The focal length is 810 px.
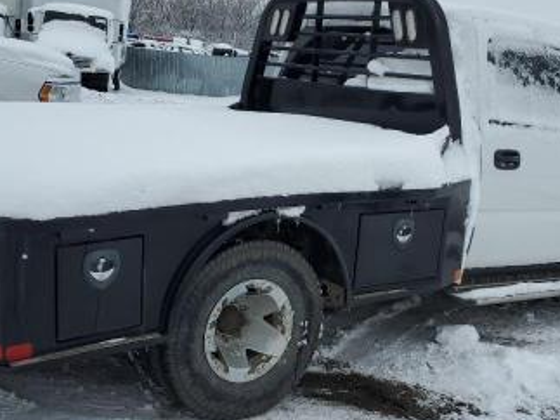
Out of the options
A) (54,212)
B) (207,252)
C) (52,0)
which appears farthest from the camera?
(52,0)

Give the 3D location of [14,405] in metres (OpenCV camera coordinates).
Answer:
(-1.18, 0.87, 3.64)

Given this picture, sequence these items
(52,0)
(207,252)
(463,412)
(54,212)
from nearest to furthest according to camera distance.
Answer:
(54,212)
(207,252)
(463,412)
(52,0)

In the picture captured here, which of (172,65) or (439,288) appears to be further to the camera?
(172,65)

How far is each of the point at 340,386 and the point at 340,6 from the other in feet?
7.89

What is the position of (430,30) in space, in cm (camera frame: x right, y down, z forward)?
(83, -99, 446)

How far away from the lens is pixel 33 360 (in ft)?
9.55

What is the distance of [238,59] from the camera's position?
31.2 m

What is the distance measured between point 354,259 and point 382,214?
0.26 metres

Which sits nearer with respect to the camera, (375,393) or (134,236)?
(134,236)

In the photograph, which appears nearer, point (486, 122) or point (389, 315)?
point (486, 122)

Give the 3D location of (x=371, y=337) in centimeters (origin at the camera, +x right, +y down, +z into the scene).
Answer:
(56, 77, 491)

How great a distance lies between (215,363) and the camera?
11.5ft

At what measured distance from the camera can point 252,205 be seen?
3.35 m

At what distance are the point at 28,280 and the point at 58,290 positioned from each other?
12 cm

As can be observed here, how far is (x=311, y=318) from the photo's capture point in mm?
3744

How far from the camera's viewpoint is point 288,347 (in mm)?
3694

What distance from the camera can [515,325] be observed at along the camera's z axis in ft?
17.8

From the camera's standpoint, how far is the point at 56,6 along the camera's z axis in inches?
799

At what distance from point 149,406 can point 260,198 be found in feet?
3.73

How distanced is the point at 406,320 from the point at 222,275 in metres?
2.22

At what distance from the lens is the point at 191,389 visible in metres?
3.43

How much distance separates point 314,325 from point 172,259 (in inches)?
35.6
